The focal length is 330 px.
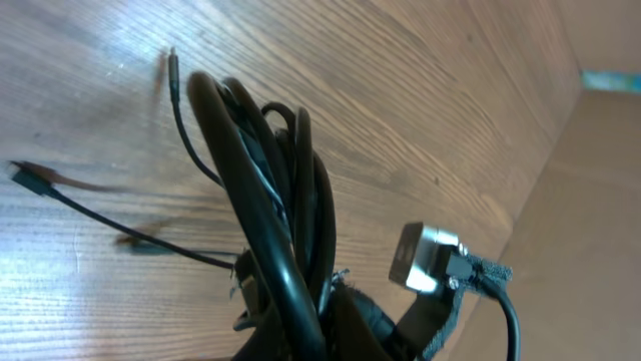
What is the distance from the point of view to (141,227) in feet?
0.98

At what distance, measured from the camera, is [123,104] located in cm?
26.1

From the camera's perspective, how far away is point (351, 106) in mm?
399

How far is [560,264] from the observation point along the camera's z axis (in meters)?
0.75

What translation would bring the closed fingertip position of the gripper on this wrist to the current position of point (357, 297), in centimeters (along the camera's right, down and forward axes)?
(2.0, 2.8, 7.8)

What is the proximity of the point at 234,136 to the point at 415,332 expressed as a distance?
0.17m

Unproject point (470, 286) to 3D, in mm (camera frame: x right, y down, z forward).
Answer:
(85, 60, 185)

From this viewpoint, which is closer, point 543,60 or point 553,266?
point 543,60

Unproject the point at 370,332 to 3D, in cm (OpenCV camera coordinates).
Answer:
(0.9, 3.0, 6.4)

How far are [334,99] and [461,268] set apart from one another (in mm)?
253

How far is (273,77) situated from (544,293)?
0.80 metres

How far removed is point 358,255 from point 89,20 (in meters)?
0.41

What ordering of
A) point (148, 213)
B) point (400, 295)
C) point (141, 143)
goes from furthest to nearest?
point (400, 295) → point (148, 213) → point (141, 143)

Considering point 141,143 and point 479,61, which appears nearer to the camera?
point 141,143

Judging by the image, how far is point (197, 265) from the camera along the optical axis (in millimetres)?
344

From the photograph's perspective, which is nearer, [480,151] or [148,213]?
[148,213]

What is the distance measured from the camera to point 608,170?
2.420 feet

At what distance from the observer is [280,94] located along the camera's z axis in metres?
0.34

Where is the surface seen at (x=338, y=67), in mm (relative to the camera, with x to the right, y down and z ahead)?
(19, -129, 370)

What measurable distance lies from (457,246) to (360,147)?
257 millimetres

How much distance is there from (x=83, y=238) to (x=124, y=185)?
5.5cm

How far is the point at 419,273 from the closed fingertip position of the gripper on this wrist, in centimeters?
10.9

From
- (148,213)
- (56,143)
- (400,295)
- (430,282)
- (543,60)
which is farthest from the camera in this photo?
(543,60)

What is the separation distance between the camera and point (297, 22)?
0.33 meters

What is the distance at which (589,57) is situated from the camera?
0.71 meters

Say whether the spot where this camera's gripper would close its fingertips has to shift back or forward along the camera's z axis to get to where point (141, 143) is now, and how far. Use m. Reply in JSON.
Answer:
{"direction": "forward", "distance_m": 0.182}

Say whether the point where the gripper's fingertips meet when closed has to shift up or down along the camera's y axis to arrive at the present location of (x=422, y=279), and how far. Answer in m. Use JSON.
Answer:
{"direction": "down", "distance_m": 0.022}
